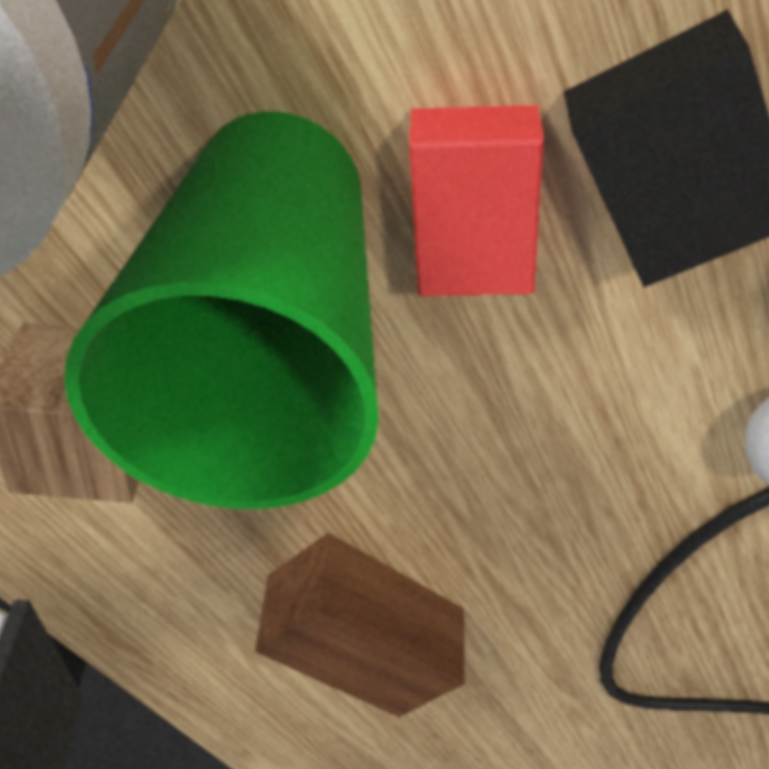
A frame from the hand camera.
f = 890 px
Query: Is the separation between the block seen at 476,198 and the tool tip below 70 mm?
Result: no
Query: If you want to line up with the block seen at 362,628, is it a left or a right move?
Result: left
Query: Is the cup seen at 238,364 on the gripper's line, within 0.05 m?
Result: no
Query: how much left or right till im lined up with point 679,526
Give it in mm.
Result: 102 mm to the right
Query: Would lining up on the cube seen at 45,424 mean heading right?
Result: no
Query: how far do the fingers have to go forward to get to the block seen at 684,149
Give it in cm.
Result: roughly 14.5 cm
